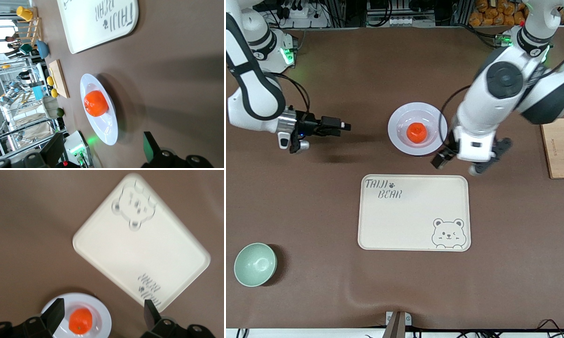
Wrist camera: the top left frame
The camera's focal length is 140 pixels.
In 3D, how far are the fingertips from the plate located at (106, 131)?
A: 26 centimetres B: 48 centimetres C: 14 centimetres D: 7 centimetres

A: 26 centimetres

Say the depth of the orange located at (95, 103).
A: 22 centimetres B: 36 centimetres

B: 36 centimetres

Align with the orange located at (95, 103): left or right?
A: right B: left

B: left

